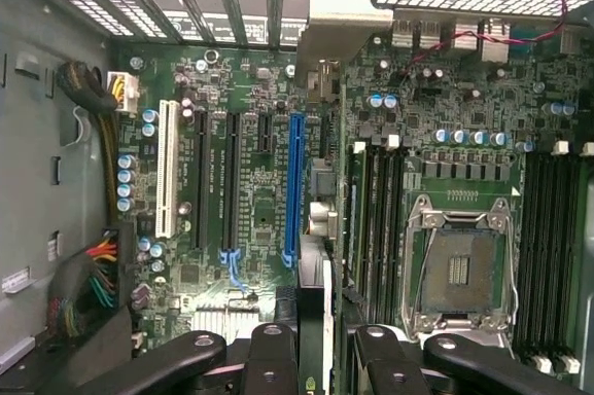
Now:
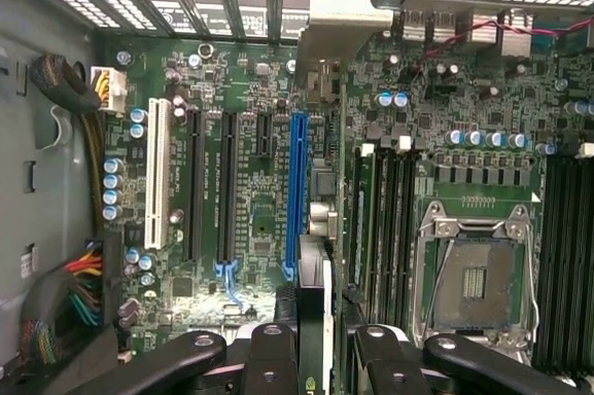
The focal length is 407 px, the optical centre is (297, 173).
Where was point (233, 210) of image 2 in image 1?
[236, 202]
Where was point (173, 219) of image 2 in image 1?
[181, 211]
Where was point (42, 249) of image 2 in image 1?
[66, 236]
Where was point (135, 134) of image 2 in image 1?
[146, 132]
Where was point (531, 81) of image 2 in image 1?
[511, 84]
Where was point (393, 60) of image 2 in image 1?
[383, 64]
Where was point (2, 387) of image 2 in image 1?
[35, 354]
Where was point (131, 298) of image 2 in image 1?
[142, 284]
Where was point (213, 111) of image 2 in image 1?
[218, 112]
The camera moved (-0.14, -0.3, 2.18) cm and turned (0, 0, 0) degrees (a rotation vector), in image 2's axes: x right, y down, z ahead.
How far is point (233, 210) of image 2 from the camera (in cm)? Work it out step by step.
Match in image 1: (236, 202)
Lens distortion: small
Corrected for the turn = (236, 202) rotated by (0, 0, 0) degrees = (236, 202)
Parallax in y = 202 - 210 = -8 px, too small to triangulate
Depth ~ 24.4 cm
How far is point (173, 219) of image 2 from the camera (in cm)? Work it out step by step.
Match in image 1: (181, 211)
Lens distortion: small
Corrected for the turn = (181, 211) rotated by (0, 0, 0) degrees = (181, 211)
Parallax in x = 181 - 173 = 8 px, too small to triangulate
Depth ~ 23.5 cm
